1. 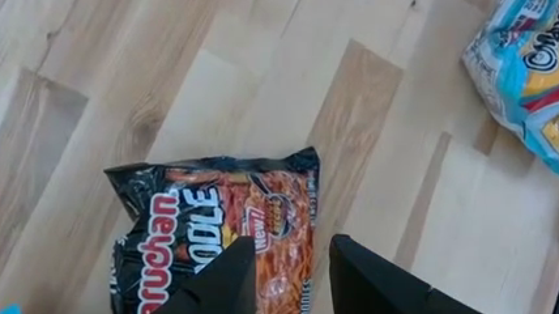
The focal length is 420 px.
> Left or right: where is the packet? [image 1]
right
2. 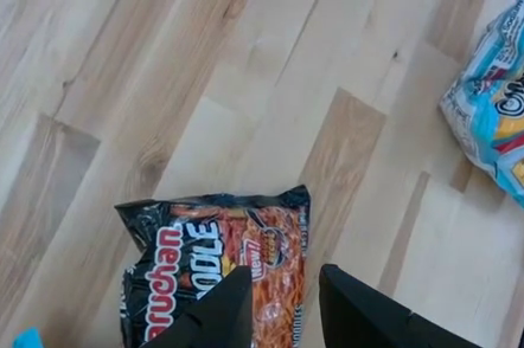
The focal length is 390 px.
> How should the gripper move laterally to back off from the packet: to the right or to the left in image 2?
left
